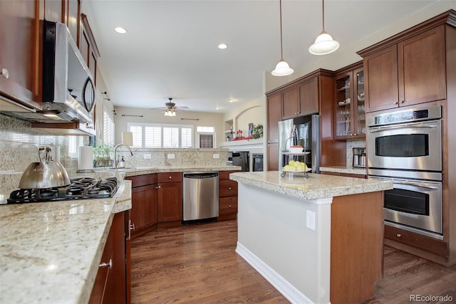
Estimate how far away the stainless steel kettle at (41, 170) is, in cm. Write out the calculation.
Edge pixels: (18, 184), (70, 183)
Real size ≈ 28.0 cm
Apparent size = √((70 − 18)² + (184 − 183)²) = 52 px
Focal length ≈ 240 px
Distance = focal length × real size / apparent size = 240 × 28.0 / 52 = 129.2 cm
